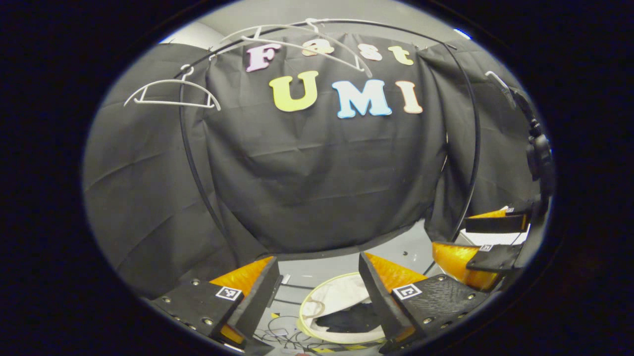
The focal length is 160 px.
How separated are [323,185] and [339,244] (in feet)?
1.439

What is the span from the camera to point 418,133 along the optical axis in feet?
2.303

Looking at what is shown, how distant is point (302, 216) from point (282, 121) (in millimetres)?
592

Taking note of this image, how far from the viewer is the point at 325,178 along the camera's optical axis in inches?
30.89

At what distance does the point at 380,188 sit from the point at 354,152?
25.6 centimetres

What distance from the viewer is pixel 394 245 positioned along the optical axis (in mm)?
923

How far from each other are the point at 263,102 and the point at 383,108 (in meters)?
0.665

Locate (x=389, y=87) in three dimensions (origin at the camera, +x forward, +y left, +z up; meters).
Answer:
(0.687, -0.416, 0.604)

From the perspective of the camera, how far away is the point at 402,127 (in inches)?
27.73

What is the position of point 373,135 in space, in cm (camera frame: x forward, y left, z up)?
(72.7, -28.1, 25.2)

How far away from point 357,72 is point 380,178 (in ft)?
2.366

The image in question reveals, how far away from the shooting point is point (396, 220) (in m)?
0.877

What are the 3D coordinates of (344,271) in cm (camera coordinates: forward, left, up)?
(75.5, -15.8, -59.5)

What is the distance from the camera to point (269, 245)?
92.3 centimetres

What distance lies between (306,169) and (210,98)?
0.873 m

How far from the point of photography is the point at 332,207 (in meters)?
0.818

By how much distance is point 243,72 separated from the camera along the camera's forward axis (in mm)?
726

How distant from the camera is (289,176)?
0.793m
